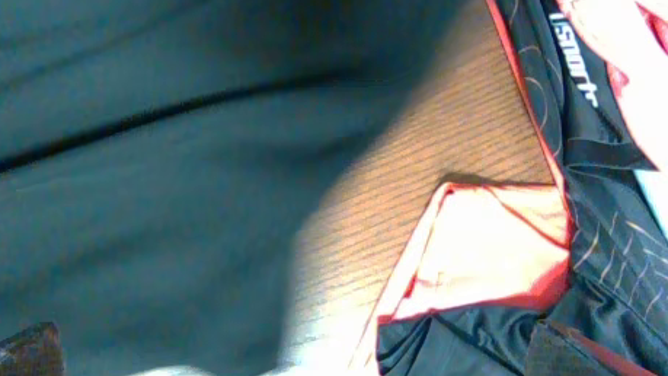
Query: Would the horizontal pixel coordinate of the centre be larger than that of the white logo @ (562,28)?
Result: no
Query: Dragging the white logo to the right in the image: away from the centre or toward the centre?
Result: away from the centre
